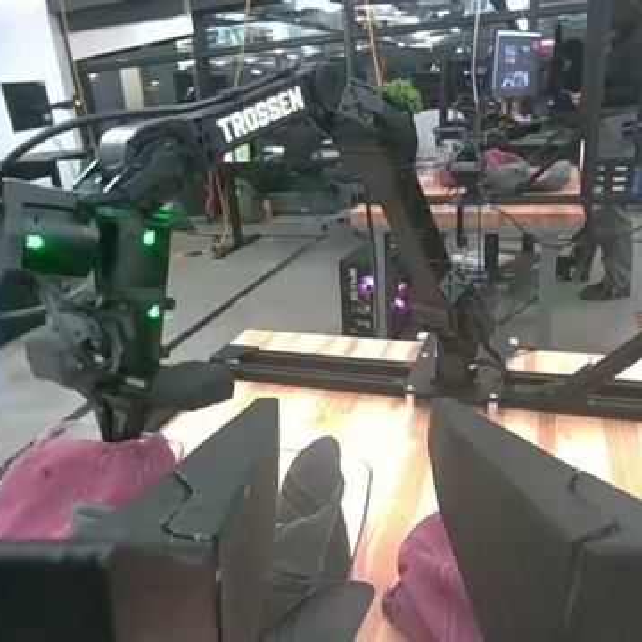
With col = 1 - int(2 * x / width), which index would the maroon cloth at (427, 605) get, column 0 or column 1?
column 0
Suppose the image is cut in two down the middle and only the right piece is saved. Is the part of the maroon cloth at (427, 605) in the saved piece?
yes
